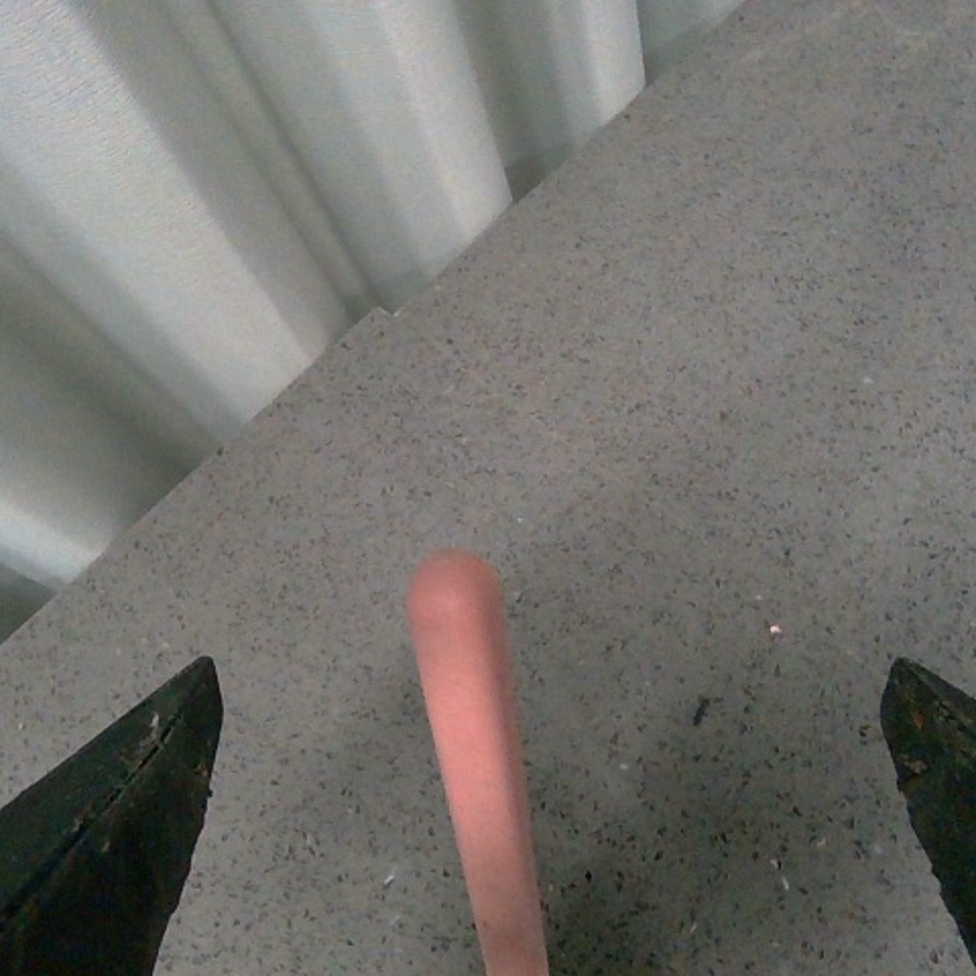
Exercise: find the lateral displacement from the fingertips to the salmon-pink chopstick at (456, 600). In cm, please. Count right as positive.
-0.9
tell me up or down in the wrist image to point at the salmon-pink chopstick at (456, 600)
up
